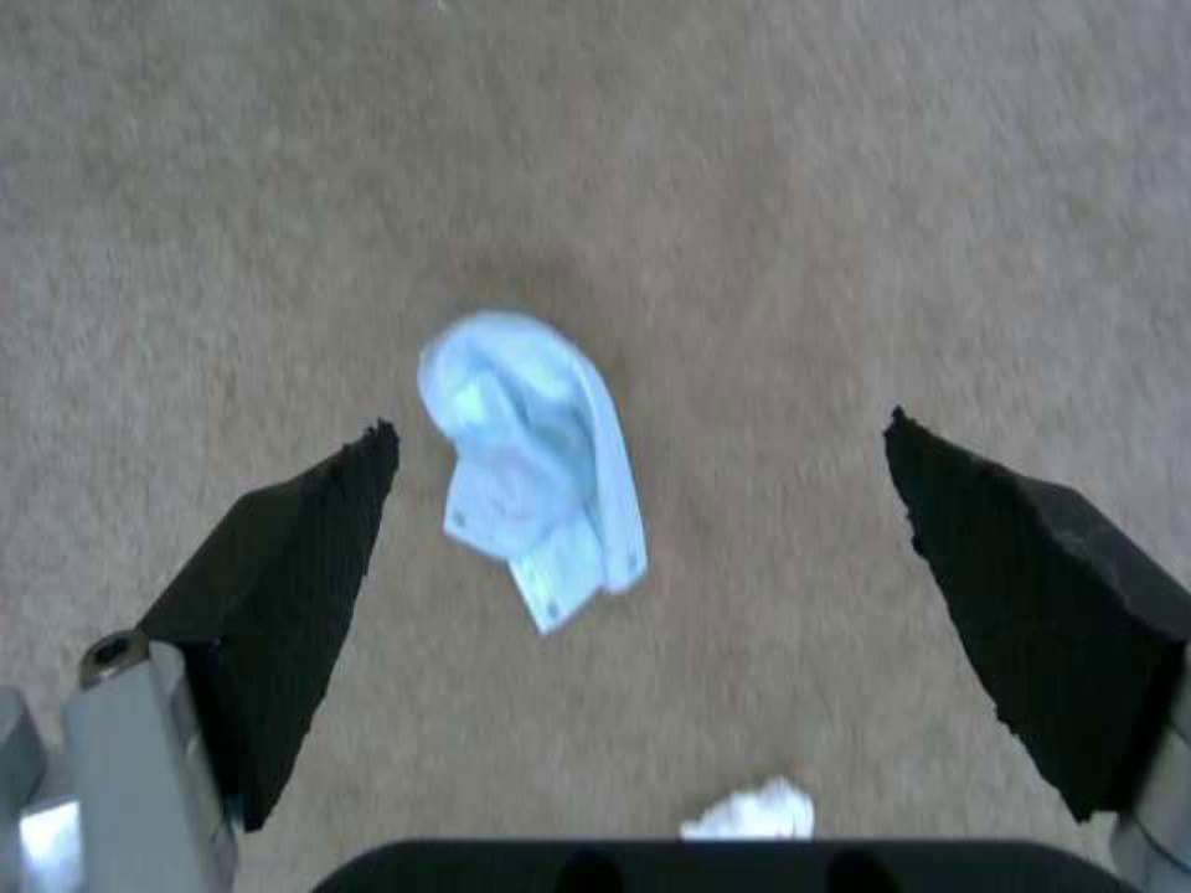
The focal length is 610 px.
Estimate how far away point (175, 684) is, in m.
0.064
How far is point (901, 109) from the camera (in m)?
0.340
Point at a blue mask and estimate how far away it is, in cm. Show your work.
Pixel: (535, 464)
Edge pixels: (449, 486), (626, 450)
Span in pixels = √((626 - 449)² + (486 - 450)²) = 181 px
True span ≈ 8.6 cm
Depth = focal length × true span / span in pixels = 610 × 8.6 / 181 = 29.0 cm
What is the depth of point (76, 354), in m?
0.271
